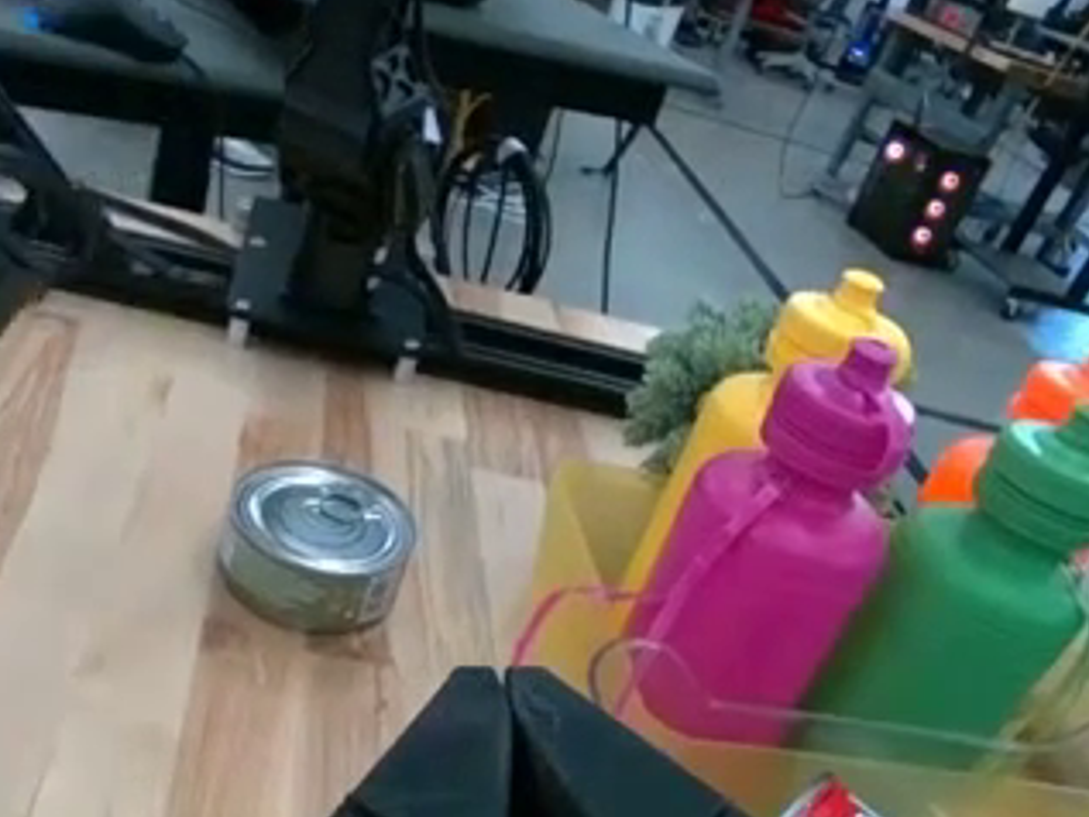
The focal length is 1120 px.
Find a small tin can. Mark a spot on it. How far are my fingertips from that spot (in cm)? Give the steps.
Where the fingertips would meet: at (503, 710), depth ~ 10.9 cm
Small tin can: at (321, 533), depth ~ 49.1 cm
Ahead = object depth - fingertip depth = 49.1 - 10.9 = 38.2 cm
Right of the fingertips ~ -4.3 cm
Down from the fingertips ~ -1.3 cm
Total distance = sqrt(ahead**2 + right**2 + down**2) = sqrt(38.2**2 + (-4.3)**2 + (-1.3)**2) = 38.5 cm
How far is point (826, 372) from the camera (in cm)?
38.4
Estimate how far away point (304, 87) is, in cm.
61.9
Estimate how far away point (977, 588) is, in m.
0.395
